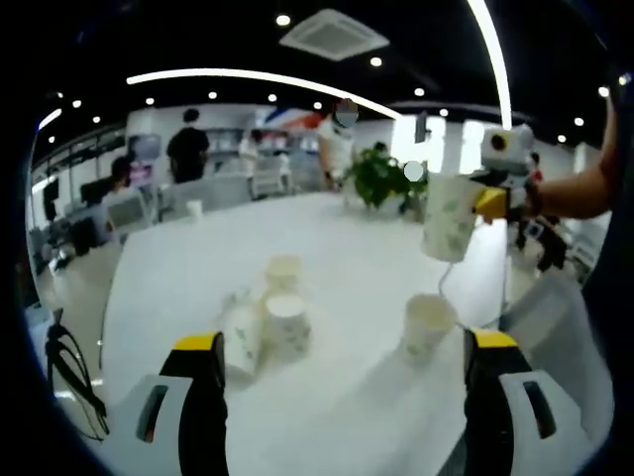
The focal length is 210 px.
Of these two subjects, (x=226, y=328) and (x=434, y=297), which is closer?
(x=226, y=328)

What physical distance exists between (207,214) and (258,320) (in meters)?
0.872

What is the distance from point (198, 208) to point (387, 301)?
852 mm

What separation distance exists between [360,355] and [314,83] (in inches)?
176.98

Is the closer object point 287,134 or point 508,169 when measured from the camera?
point 508,169

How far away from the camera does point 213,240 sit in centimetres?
61.1

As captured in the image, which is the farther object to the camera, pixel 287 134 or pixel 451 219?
pixel 287 134

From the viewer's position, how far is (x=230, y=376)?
8.32 inches

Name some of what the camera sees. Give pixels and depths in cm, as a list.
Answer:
- bench [199,268]: 44.7 cm

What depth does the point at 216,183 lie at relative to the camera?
0.969 meters

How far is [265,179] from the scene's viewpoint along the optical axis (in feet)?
9.177

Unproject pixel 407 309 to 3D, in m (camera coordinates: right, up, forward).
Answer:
(0.086, -0.083, 0.247)

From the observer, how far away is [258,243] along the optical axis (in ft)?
2.003

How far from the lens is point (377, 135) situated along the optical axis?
19.785 feet

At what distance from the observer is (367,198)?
0.938 m

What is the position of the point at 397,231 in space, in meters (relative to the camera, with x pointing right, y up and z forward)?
(0.223, 0.046, 0.778)

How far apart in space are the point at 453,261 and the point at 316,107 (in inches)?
258.70

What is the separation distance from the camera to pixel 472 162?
4335 millimetres
